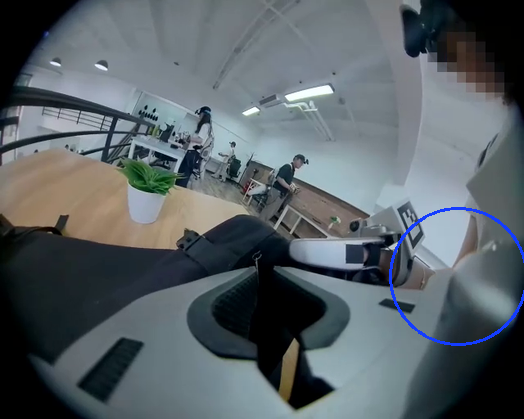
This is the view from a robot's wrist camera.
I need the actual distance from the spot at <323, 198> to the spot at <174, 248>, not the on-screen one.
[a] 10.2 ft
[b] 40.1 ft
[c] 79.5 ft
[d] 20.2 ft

[a]

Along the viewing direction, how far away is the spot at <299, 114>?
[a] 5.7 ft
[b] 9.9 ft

[b]

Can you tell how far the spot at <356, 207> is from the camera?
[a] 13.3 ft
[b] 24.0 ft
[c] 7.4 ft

[c]

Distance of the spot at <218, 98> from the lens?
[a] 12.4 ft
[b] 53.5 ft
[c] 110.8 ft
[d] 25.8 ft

[a]

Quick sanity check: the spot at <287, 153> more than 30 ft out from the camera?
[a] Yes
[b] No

[b]

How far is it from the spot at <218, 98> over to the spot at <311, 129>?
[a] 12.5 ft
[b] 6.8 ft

[a]

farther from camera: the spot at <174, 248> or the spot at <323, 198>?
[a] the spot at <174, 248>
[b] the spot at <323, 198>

[b]

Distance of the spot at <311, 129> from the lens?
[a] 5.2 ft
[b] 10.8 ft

[b]

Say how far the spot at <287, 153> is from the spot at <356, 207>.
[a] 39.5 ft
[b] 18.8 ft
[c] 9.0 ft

[c]

